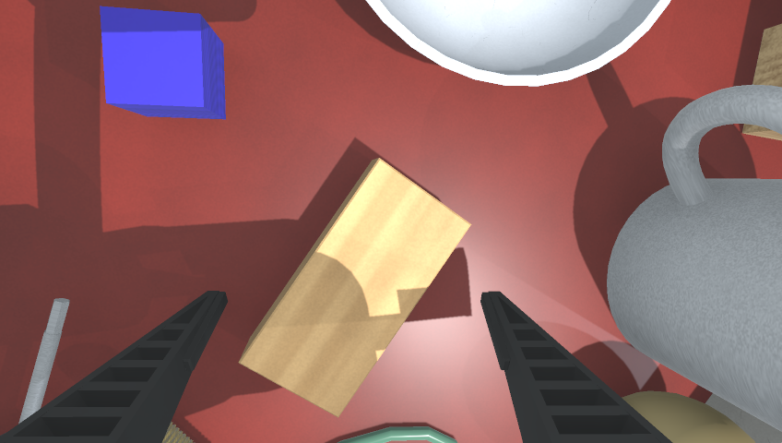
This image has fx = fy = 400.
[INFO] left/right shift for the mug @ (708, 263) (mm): 107 right
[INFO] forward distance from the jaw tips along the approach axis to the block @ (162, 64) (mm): 9
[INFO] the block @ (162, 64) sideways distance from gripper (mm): 47 left
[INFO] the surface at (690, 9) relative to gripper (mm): 127 right, 81 up, 69 forward
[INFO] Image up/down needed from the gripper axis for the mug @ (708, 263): up
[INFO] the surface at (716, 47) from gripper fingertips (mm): 169
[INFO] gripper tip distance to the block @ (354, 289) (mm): 11
